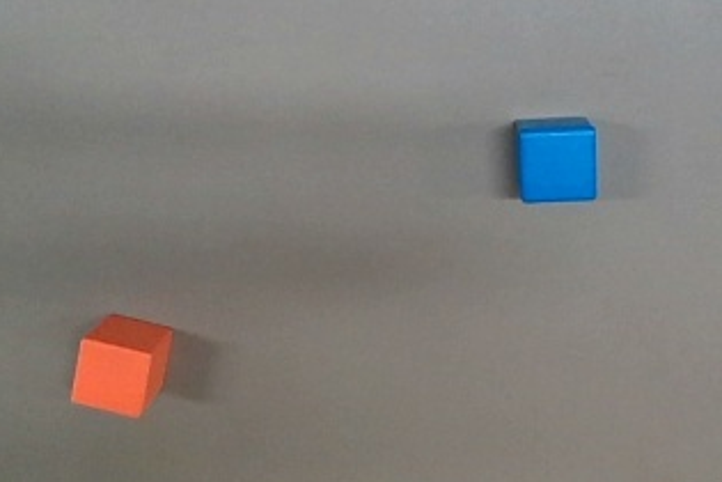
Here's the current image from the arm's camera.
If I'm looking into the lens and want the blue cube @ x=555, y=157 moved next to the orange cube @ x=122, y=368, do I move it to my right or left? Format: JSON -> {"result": "right"}
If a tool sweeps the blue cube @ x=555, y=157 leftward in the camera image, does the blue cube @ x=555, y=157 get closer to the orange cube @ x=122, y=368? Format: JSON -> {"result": "yes"}
